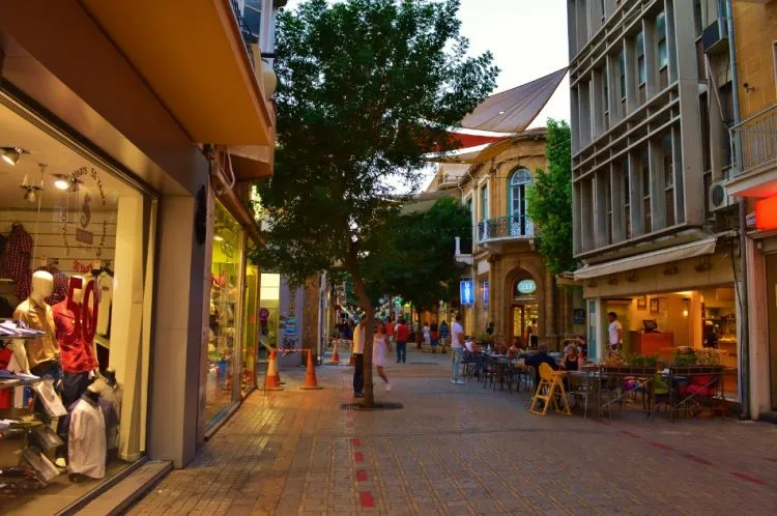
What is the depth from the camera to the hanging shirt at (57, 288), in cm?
545.7
